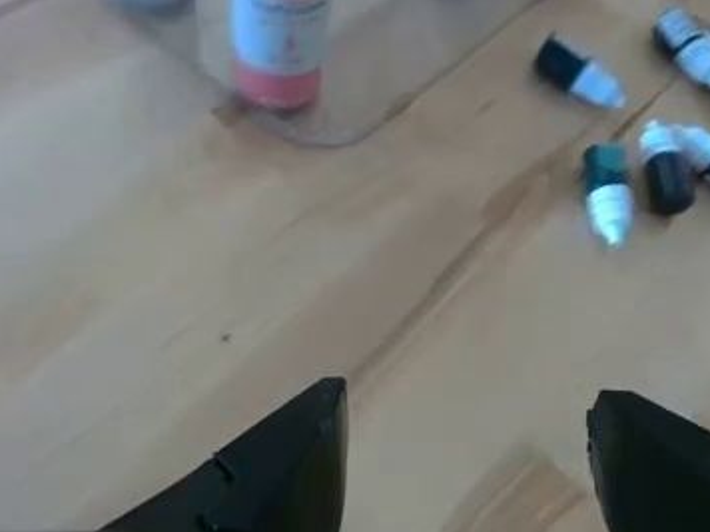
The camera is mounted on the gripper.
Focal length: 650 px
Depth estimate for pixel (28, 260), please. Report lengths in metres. Approx. 0.231m
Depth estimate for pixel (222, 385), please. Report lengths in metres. Approx. 0.218m
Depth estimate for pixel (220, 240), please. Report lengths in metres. Approx. 0.245m
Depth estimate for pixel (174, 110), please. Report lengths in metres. Approx. 0.271m
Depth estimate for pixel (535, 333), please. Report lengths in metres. Approx. 0.244m
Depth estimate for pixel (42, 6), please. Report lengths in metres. Approx. 0.288m
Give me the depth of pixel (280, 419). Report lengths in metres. Approx. 0.087m
